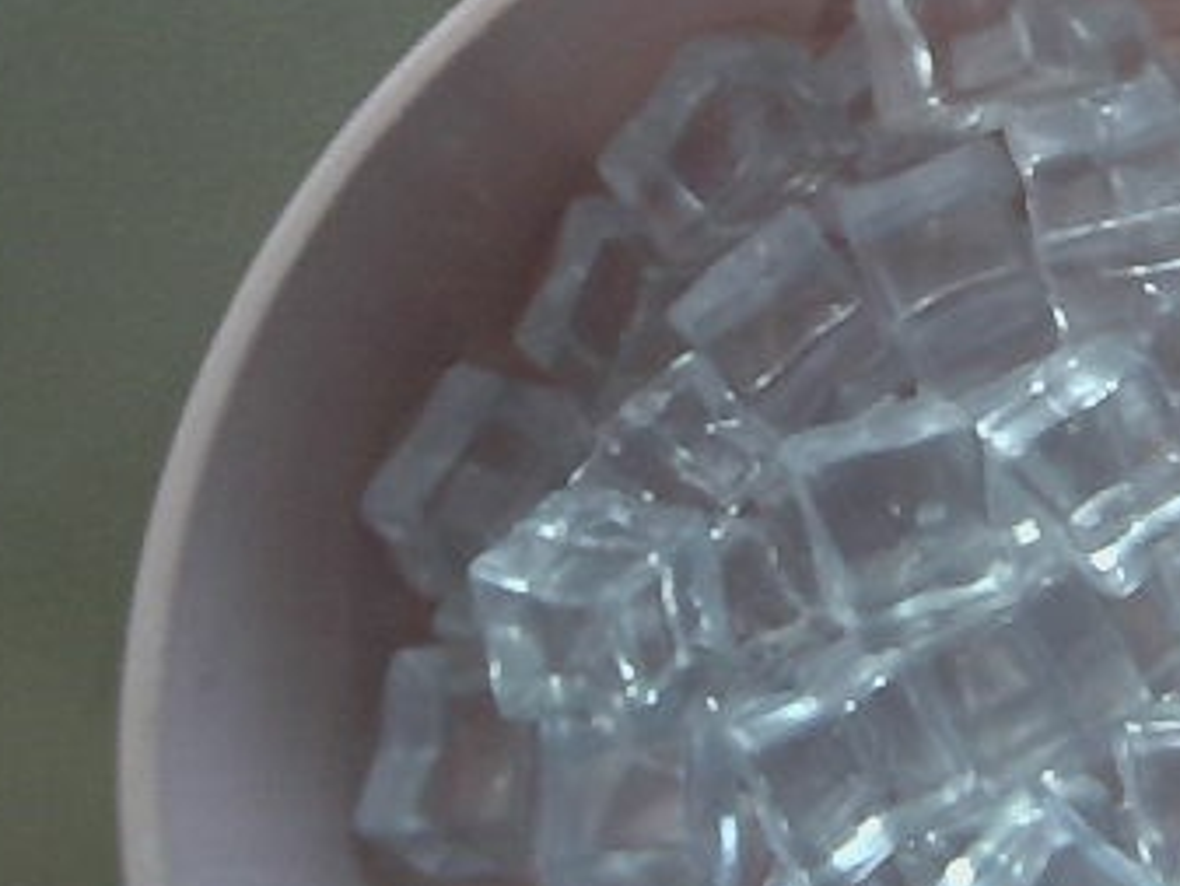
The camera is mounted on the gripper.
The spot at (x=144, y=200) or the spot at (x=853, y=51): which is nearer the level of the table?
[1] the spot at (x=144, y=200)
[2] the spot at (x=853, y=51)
1
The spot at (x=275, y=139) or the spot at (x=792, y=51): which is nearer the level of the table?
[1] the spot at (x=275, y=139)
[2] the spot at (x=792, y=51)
1
